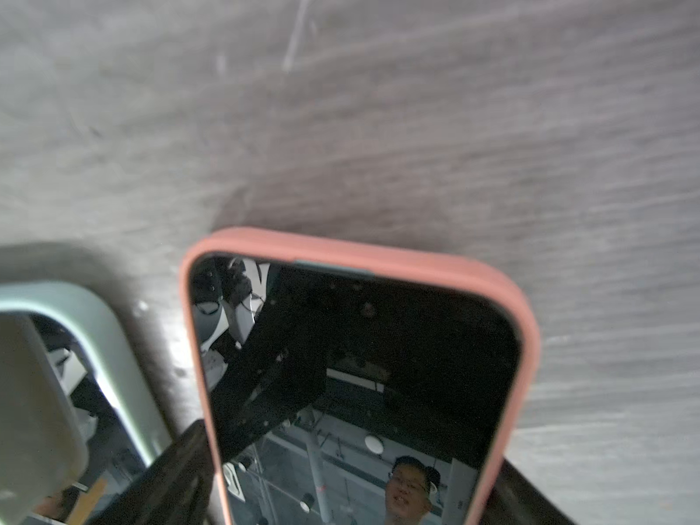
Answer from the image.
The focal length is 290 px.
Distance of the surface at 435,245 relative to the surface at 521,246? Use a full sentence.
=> The surface at 521,246 and the surface at 435,245 sit about 2.0 cm from each other.
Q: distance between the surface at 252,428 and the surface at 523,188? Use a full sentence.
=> The surface at 252,428 and the surface at 523,188 sit about 8.9 cm from each other.
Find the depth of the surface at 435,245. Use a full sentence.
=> From where the picture was taken, the surface at 435,245 is about 7.1 cm away.
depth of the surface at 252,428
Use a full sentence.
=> Looking through the camera, the surface at 252,428 is about 8.1 cm away.
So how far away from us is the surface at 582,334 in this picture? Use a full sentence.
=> The picture puts the surface at 582,334 at a depth of 8.1 cm.
